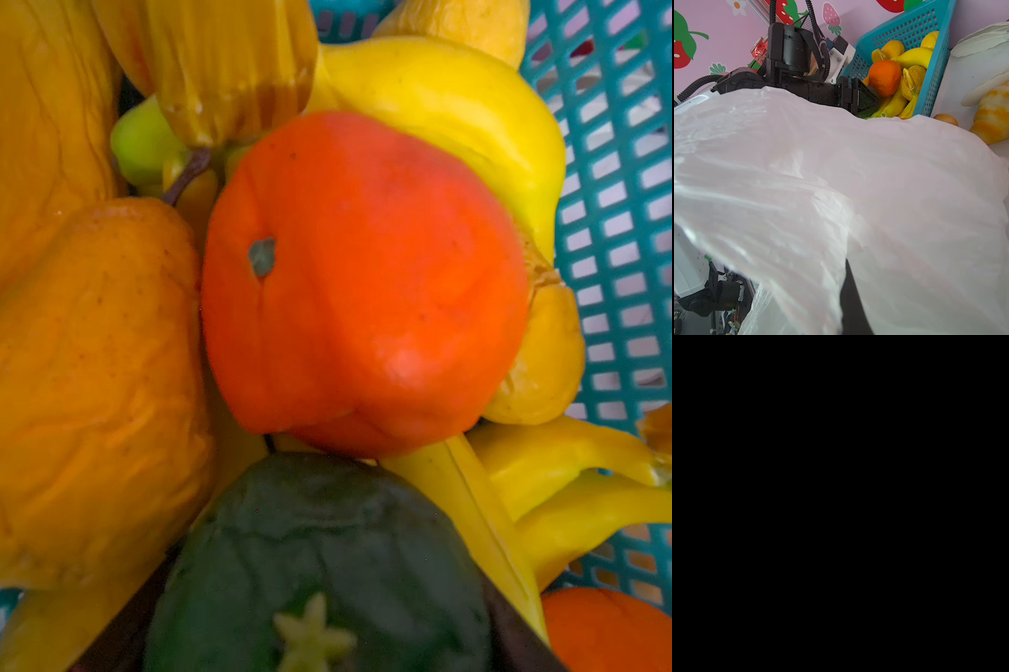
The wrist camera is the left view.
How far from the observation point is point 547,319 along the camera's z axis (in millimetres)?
114

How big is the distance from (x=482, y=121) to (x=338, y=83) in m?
0.048

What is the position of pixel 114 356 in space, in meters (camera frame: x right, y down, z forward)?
(-0.043, 0.004, 0.071)

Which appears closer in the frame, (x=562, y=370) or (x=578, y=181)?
(x=562, y=370)

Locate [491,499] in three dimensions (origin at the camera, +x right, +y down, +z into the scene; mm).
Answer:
(49, 49, 119)

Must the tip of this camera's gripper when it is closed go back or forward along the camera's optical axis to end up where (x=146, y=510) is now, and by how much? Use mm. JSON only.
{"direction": "back", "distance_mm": 19}

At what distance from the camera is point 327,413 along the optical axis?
0.212 ft

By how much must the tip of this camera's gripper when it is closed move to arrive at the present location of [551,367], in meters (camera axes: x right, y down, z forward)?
(0.070, -0.046, 0.024)

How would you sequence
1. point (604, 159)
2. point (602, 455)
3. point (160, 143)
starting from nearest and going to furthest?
point (160, 143) → point (602, 455) → point (604, 159)

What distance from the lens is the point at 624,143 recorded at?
0.137 m

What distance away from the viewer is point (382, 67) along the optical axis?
11.5 centimetres

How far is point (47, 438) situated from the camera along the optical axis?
62 mm

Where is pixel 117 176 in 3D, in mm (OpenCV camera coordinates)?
(-66, -45, 113)

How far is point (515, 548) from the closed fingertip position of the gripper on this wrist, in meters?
0.061

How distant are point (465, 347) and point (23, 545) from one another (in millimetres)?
83

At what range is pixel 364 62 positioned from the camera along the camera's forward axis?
11.4 cm

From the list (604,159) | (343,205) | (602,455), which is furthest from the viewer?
(604,159)

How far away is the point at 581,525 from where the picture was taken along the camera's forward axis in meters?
0.127

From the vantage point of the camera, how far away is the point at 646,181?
13.6 centimetres

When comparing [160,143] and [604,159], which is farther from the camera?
[604,159]

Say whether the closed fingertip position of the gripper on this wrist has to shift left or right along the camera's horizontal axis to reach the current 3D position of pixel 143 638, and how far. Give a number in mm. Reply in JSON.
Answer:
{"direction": "left", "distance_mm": 28}

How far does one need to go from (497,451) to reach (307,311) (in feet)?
0.356

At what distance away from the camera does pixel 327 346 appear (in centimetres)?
6.1

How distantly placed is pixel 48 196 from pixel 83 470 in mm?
76

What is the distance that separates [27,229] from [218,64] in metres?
0.069

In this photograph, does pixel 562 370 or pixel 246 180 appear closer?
pixel 246 180
